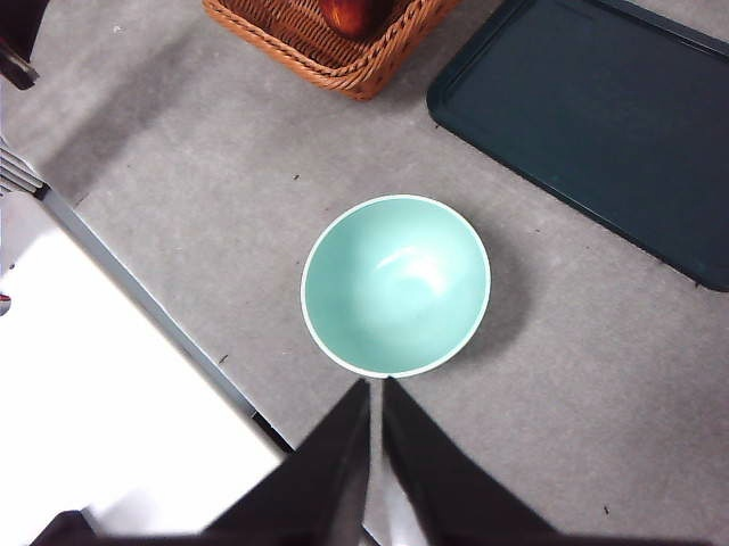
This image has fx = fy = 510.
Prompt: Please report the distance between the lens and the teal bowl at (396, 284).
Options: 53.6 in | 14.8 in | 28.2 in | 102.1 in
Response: 14.8 in

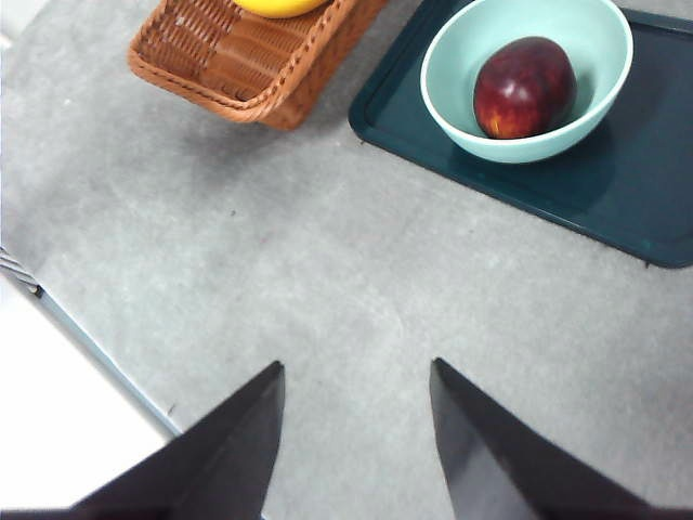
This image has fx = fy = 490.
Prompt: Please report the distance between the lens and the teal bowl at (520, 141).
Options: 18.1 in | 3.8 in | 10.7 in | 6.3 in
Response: 10.7 in

